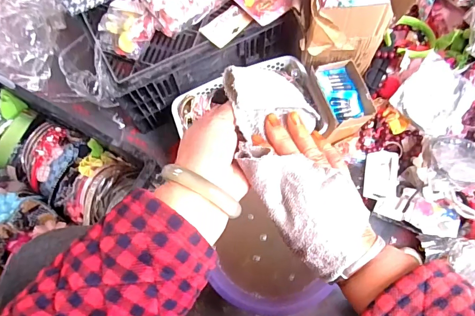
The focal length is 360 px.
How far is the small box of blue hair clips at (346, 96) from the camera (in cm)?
75.8
